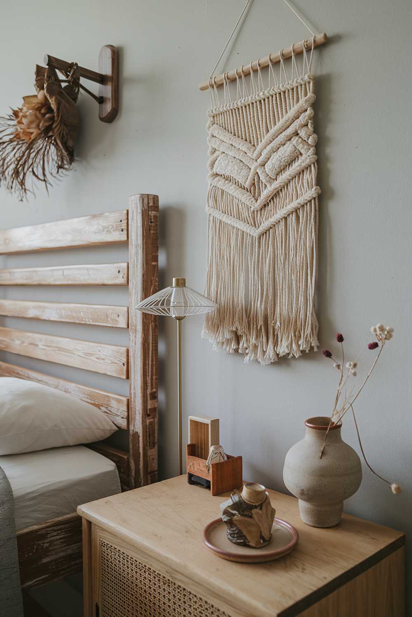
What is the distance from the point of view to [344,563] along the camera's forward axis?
102cm

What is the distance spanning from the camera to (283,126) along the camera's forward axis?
54.5 inches

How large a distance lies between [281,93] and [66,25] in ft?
4.39

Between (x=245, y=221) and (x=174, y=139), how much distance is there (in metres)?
0.46

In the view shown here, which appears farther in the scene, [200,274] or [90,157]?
[90,157]

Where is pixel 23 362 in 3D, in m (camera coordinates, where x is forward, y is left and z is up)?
(2.63, 0.91, -0.27)

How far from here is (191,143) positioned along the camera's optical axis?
1695 millimetres

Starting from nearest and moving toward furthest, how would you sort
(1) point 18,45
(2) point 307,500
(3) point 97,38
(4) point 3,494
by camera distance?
(2) point 307,500 < (4) point 3,494 < (3) point 97,38 < (1) point 18,45

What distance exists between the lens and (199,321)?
1.69 meters

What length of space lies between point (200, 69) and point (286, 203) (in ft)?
1.96

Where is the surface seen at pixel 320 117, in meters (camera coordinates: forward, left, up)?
(1.34, -0.29, 0.49)

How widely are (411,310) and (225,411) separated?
2.20 feet

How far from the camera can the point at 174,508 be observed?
52.0 inches

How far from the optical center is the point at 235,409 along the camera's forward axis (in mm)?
1584

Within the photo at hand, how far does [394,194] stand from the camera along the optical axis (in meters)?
1.20

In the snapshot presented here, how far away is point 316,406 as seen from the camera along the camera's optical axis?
1.37 metres

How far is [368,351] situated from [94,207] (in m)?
1.30

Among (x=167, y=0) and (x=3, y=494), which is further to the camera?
(x=167, y=0)

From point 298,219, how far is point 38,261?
61.1 inches

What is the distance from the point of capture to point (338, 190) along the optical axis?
1.31 metres

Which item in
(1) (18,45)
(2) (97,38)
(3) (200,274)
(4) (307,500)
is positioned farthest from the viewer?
(1) (18,45)

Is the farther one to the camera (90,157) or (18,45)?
(18,45)

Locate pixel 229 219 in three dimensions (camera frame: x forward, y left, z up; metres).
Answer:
(1.53, -0.07, 0.26)
